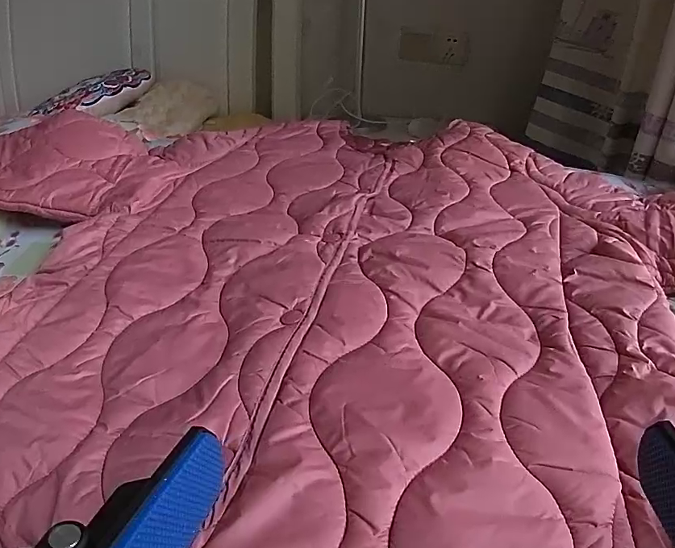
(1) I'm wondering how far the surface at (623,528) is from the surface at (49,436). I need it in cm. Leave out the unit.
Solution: 26.9
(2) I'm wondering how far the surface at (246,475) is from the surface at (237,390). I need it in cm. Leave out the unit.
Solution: 5.1
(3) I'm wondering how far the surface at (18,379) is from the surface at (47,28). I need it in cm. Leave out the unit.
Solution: 149.6
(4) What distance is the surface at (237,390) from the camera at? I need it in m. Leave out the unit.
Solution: 0.241
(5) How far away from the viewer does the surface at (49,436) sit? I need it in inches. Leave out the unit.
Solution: 8.4
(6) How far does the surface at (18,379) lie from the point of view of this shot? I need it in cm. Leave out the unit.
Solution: 23.9
